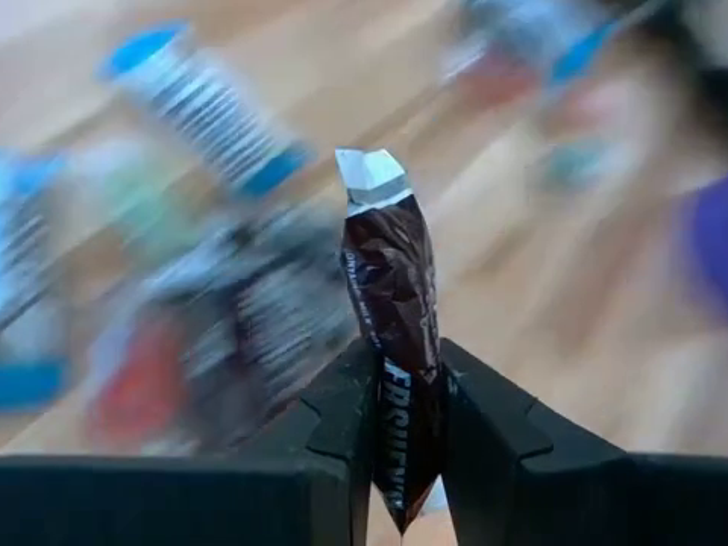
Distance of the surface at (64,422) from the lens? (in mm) 182
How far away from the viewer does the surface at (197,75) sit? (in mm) 230
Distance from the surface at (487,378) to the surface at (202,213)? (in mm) 171
